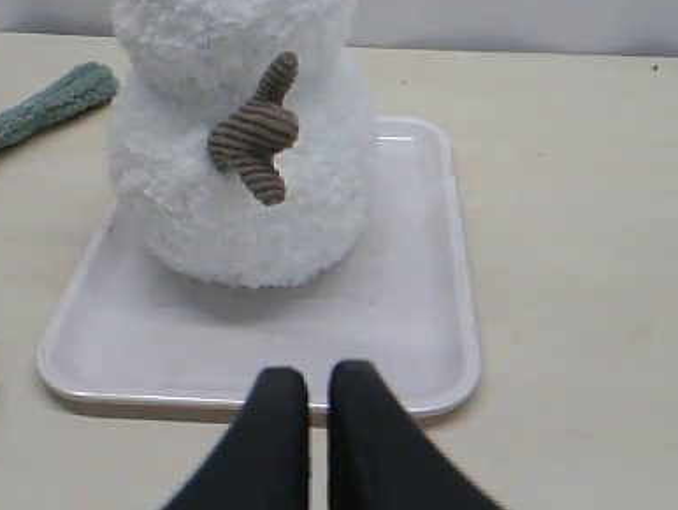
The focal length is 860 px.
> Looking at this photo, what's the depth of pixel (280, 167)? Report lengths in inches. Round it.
15 inches.
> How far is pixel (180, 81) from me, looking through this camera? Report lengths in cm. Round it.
36 centimetres.
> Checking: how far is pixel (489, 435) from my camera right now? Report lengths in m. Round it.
0.36 metres.
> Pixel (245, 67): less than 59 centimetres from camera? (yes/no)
Yes.
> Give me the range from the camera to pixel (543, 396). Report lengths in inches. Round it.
15 inches.
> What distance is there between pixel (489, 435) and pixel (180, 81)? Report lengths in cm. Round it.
20 centimetres.
